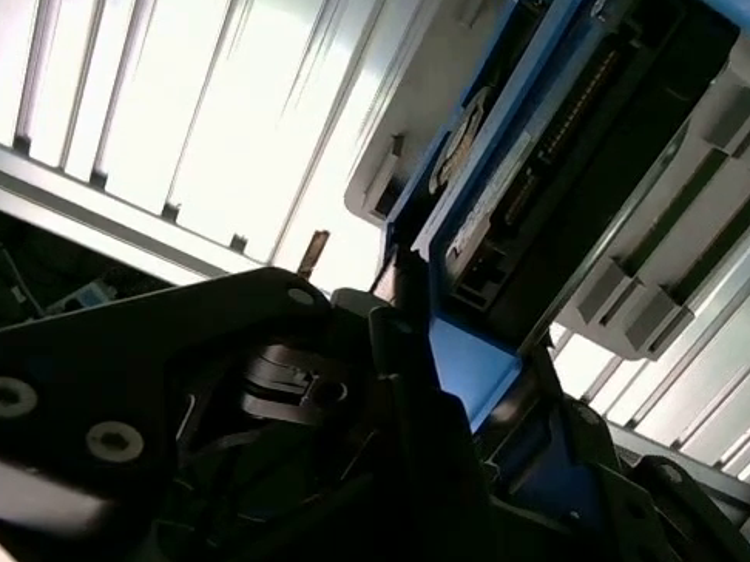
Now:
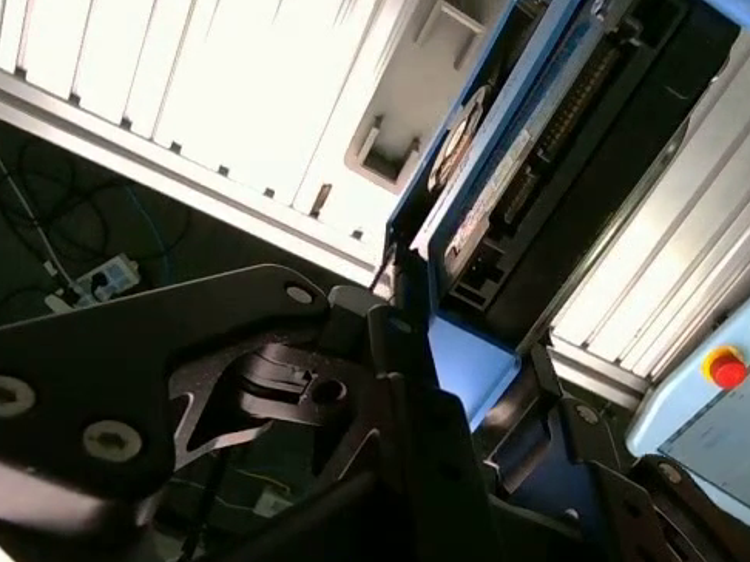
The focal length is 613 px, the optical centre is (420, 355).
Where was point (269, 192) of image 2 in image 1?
[238, 243]
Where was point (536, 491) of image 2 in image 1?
on the gripper
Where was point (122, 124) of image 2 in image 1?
[18, 147]
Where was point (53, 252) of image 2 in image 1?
[20, 277]
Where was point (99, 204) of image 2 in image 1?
hidden
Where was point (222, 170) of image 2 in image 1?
[169, 214]
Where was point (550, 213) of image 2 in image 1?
moved
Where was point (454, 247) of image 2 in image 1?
moved
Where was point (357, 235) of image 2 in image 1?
hidden
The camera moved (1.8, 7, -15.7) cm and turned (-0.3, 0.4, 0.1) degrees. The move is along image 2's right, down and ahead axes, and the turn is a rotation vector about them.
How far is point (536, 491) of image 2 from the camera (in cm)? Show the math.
In image 1: it moves with the camera, so can't triangulate
Estimated depth ≈ 11.6 cm
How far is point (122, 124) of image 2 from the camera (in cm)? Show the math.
In image 1: (18, 147)
Lens distortion: small
Without the rotation = (18, 147) rotated by (0.3, -0.4, -0.1) degrees = (11, 143)
Shift in x = 11 - 122 = -111 px
Pixels from centre = 11 - 420 = -409 px
Depth = (focal length * move right - pixels from centre * move ahead) / shift = (613 * 1.8 - (-409) * (-15.7)) / (-111) = (1103.4 - 6421.3) / (-111) = -5317.9 / (-111) = 47.9 cm
